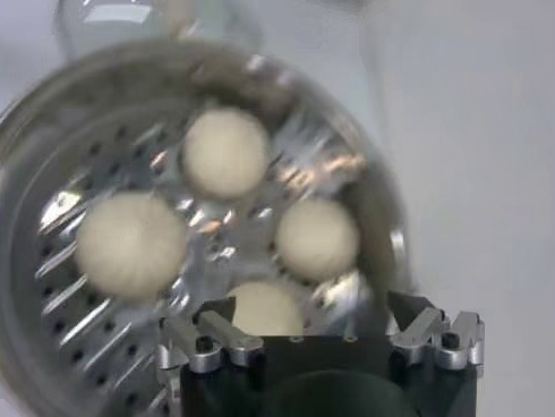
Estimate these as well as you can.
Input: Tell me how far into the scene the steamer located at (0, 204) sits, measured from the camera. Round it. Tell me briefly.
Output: Looks like 23 cm.
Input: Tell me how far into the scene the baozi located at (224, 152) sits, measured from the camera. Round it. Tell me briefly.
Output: Looks like 30 cm.
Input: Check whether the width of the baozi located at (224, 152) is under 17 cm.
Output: yes
